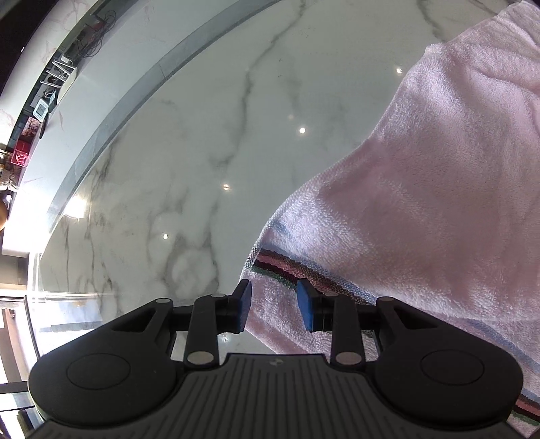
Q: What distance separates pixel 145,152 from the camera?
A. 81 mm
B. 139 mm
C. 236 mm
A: C
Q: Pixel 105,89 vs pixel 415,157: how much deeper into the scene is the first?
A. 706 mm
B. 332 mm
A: A
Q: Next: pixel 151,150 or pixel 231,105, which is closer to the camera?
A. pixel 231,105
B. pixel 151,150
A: A
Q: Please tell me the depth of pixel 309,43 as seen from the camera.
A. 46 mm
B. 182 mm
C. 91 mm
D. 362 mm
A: B
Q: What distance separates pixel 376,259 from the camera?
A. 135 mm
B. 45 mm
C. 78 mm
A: A
